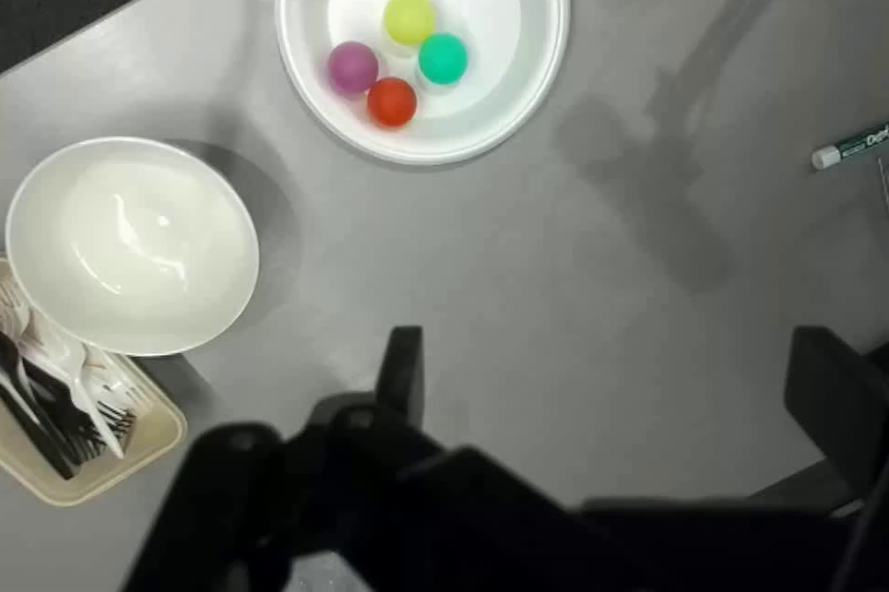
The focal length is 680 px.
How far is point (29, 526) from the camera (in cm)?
66.9
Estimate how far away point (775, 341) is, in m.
0.71
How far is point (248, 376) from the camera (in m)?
0.64
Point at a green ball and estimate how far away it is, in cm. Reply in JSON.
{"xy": [443, 49], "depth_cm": 51.6}
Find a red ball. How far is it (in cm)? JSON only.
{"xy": [393, 95], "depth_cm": 51.9}
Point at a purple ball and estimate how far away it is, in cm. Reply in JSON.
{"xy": [352, 65], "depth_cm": 50.7}
